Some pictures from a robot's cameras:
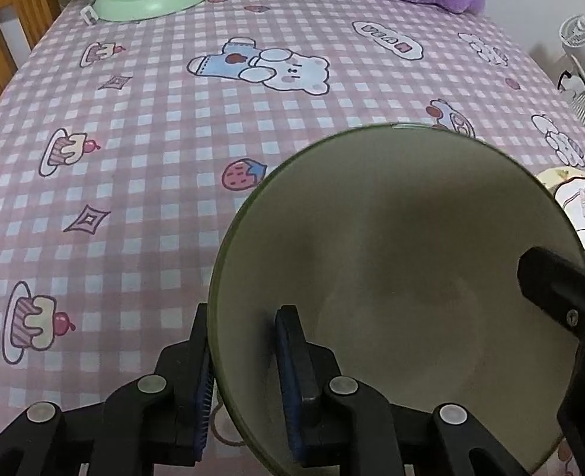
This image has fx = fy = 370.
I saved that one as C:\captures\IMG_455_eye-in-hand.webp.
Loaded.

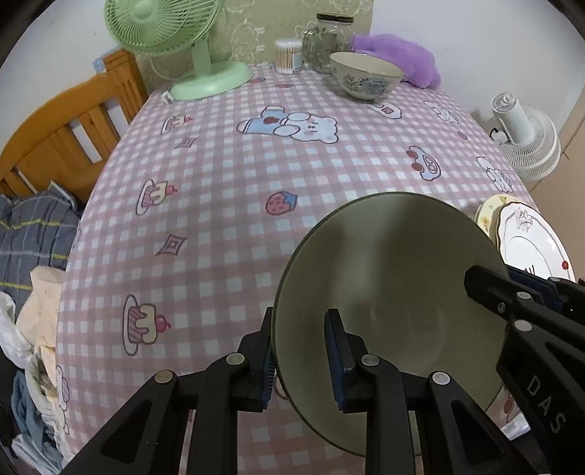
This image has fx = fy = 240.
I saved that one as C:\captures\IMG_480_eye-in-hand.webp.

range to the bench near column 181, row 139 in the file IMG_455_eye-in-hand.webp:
257 mm.
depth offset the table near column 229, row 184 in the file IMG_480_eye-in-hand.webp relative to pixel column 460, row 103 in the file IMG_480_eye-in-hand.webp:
-295 mm.
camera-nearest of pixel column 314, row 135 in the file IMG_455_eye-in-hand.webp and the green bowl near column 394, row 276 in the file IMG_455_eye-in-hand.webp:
The green bowl near column 394, row 276 in the file IMG_455_eye-in-hand.webp.
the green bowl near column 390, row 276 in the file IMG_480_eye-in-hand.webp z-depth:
124 mm.
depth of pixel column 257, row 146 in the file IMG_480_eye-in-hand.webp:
269 mm.
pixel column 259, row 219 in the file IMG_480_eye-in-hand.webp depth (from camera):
214 mm.
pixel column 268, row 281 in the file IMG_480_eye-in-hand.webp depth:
184 mm.
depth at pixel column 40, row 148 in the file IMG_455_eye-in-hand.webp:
242 mm.
